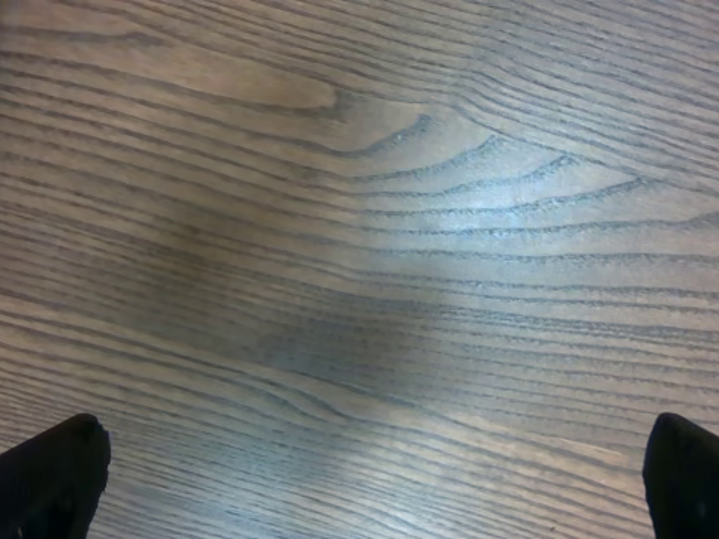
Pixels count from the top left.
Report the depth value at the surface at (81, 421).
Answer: 8.6 cm
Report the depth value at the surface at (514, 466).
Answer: 22.0 cm
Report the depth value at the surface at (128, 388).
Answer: 21.7 cm
